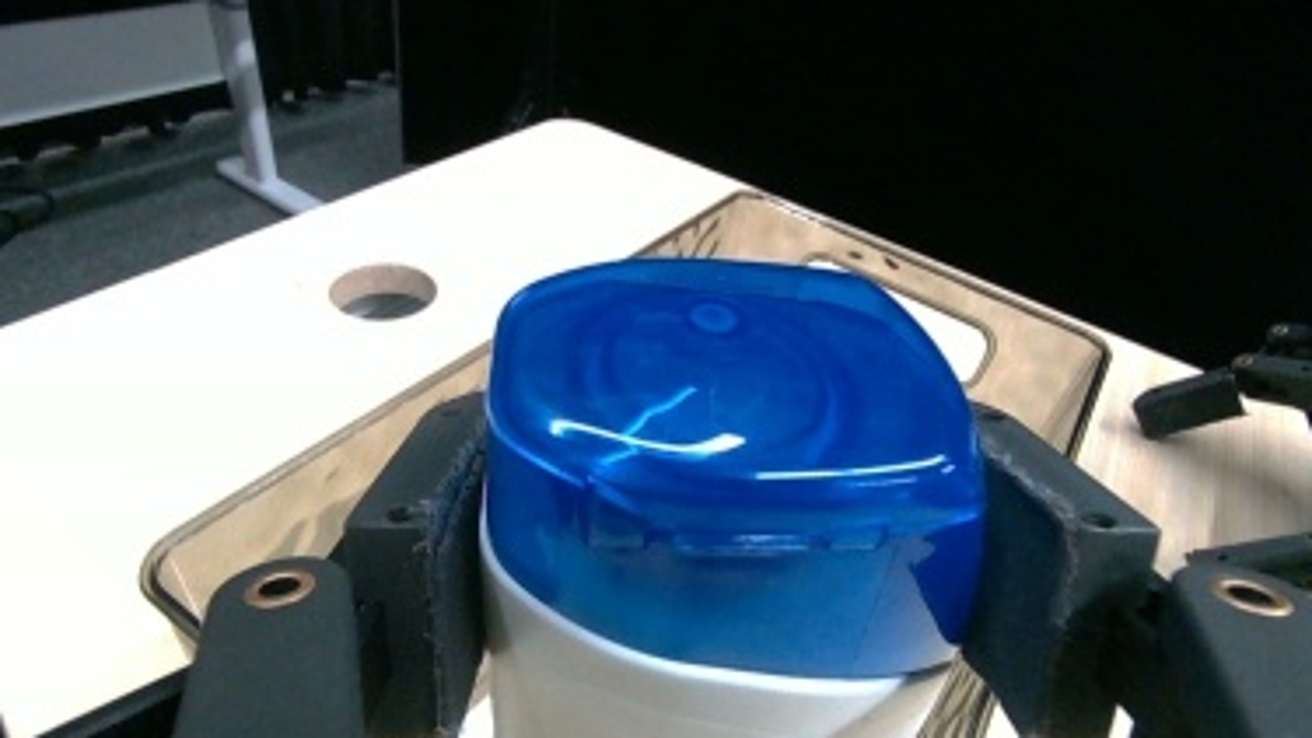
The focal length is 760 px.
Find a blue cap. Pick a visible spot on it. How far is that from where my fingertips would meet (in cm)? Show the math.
Where the fingertips would meet: pixel (708, 445), depth ≈ 11.4 cm
Blue cap: pixel (732, 508), depth ≈ 6.7 cm
Ahead = object depth - fingertip depth = 6.7 - 11.4 = -4.7 cm
Right of the fingertips ≈ -0.2 cm
Down from the fingertips ≈ 0.2 cm
Total distance = √(ahead² + right² + down²) = √((-4.7)² + (-0.2)² + 0.2²) = 4.7 cm
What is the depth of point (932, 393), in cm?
7.9
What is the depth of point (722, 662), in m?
0.072
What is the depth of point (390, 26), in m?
2.210
